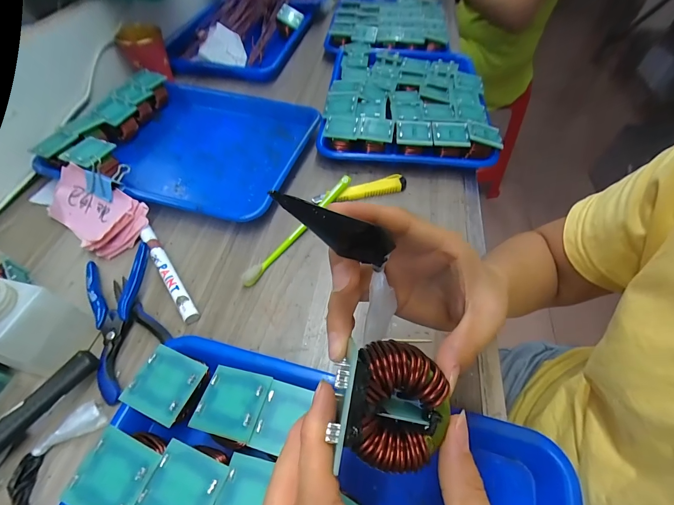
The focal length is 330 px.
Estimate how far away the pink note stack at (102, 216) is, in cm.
38.2
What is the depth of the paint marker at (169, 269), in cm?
35.0
